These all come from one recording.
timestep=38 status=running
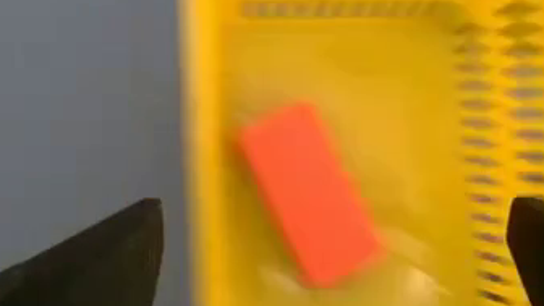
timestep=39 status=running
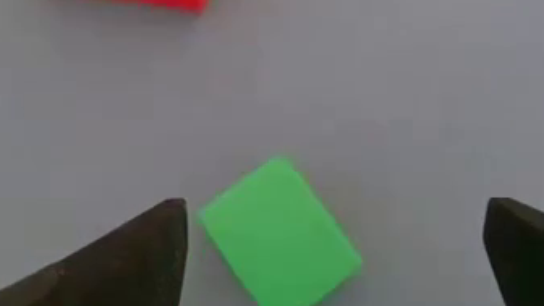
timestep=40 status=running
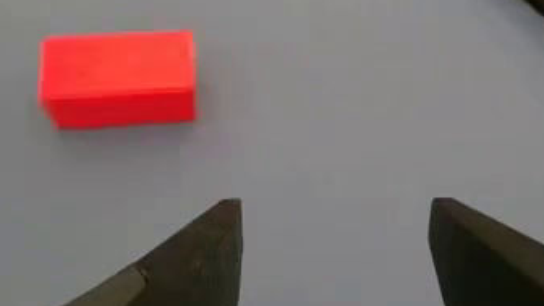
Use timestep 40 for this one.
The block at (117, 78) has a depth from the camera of 21.0 cm.
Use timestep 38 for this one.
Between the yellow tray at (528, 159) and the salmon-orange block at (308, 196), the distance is 7.6 cm.
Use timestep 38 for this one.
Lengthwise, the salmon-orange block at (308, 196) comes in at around 5.7 cm.
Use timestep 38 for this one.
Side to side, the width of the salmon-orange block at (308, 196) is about 2.8 cm.
